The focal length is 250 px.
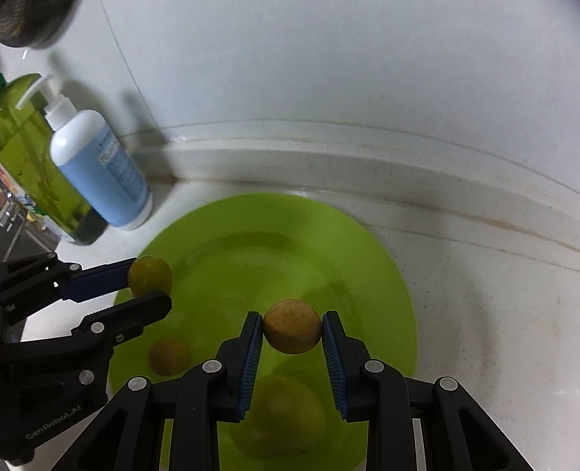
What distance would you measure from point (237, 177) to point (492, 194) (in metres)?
0.236

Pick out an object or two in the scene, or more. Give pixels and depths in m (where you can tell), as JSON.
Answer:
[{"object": "small tan fruit", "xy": [168, 356], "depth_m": 0.133}, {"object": "green soap bottle", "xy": [29, 161]}, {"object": "larger green fruit", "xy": [284, 416], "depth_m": 0.090}, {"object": "tan round fruit", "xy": [293, 327], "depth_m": 0.109}]

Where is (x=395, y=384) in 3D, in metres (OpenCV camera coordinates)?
(0.033, 0.046, 0.064)

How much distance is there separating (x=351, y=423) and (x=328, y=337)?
6.6 centimetres

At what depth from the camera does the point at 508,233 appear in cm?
17.5

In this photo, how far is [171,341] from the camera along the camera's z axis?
14.4cm

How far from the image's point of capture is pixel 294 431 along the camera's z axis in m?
0.086

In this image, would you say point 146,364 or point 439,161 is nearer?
point 146,364

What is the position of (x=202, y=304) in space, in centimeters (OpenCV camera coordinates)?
(-6.5, 5.0, 17.5)

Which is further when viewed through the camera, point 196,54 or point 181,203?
point 181,203

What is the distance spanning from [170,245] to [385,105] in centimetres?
19.8

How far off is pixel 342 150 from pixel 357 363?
159mm

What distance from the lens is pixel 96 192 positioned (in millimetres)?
179

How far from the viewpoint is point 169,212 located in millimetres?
242

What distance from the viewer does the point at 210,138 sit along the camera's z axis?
222mm

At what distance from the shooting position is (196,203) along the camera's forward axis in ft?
0.795

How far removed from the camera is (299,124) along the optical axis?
0.191 metres

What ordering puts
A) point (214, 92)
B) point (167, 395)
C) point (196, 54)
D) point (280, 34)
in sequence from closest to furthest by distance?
point (167, 395)
point (280, 34)
point (196, 54)
point (214, 92)
